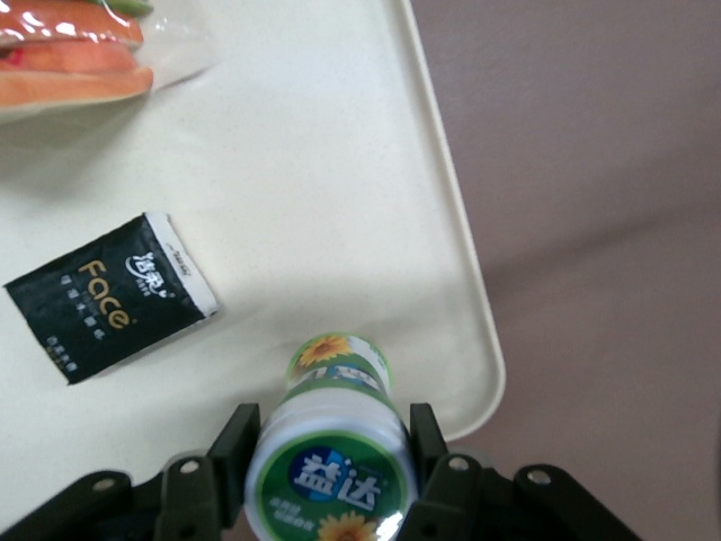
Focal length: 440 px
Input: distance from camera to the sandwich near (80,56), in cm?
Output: 16.2
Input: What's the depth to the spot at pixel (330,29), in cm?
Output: 20.1
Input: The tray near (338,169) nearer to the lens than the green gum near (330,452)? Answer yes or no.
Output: no
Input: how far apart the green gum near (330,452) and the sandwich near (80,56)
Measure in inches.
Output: 6.7
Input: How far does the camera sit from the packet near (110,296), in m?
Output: 0.189
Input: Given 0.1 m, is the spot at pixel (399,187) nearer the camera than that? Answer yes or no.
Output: no
